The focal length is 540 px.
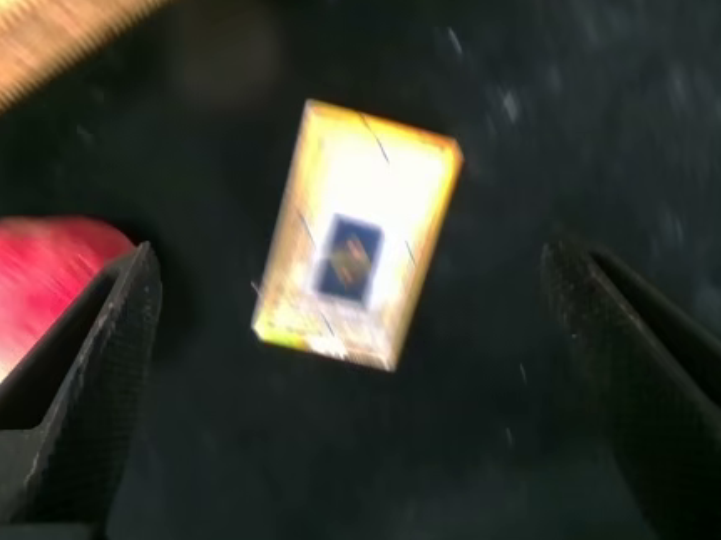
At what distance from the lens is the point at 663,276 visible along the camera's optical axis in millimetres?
269

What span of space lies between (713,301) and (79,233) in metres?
0.28

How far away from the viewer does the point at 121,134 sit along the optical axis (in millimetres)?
216

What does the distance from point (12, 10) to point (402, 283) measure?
0.17m

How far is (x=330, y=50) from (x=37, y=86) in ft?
0.40

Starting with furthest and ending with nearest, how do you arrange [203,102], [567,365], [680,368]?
1. [567,365]
2. [203,102]
3. [680,368]

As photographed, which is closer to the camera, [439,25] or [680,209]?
[439,25]

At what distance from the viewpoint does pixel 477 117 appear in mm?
238

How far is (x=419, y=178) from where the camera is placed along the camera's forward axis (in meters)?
0.23

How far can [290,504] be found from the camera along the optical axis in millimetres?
269

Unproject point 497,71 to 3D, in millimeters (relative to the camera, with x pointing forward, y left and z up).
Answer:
(235, -57, 84)

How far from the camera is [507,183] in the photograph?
24.7 centimetres

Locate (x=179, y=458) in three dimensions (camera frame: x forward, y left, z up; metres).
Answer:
(0.255, 0.088, -0.092)

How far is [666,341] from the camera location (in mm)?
96

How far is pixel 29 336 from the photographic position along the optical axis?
0.538ft

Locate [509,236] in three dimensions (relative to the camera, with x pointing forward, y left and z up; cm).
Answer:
(25.4, -6.7, 1.5)

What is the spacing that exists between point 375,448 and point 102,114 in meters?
0.20

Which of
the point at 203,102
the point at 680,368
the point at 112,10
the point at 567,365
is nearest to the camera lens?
the point at 680,368

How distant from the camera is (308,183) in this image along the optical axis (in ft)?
0.71

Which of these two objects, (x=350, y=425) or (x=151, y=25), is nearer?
(x=151, y=25)

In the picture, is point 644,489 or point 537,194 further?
point 537,194

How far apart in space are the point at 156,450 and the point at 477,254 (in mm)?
179

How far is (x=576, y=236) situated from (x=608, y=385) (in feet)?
0.56
